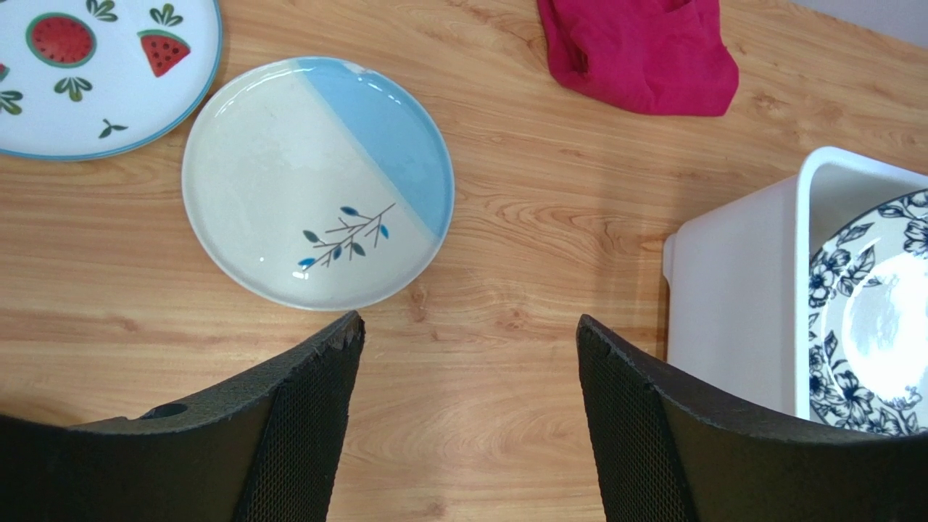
Q1. What is the forward (approach-axis) distance from the jaw tips to the leaf-sprig plate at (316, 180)?
A. 21.5 cm
B. 33.0 cm
A1. A. 21.5 cm

Q2. lateral offset of the leaf-sprig plate from the gripper fingers?
A. left by 12.6 cm
B. right by 12.6 cm
A2. A. left by 12.6 cm

